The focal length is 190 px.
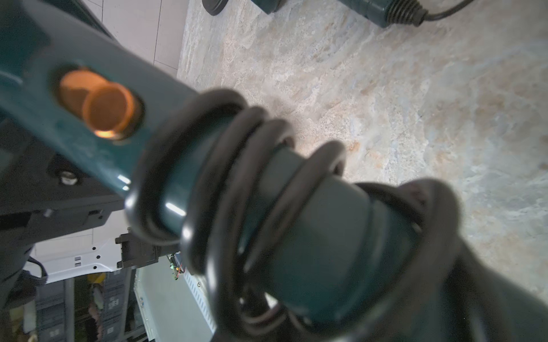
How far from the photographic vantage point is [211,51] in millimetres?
446

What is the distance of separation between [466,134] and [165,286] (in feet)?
2.56

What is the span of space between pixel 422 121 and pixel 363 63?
9.1cm

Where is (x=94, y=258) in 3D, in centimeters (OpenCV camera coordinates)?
(-37.4, 15.6, 41.9)

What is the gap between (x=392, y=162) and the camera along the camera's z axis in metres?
0.20

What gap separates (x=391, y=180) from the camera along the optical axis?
0.669 ft

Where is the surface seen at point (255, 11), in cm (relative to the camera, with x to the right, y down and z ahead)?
(-1.8, -28.5, 34.4)

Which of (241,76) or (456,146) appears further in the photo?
(241,76)

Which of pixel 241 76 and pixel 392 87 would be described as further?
pixel 241 76

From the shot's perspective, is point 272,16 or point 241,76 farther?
point 241,76

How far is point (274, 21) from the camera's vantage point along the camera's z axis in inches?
12.31

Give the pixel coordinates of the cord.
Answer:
(225, 165)

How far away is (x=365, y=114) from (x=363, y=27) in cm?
9.5

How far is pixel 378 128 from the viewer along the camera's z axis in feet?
0.69

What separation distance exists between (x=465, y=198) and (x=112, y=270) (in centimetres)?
61.4

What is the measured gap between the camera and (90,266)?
0.41 meters

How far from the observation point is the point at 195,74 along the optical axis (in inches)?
19.61

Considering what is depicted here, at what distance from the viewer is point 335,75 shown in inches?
9.60
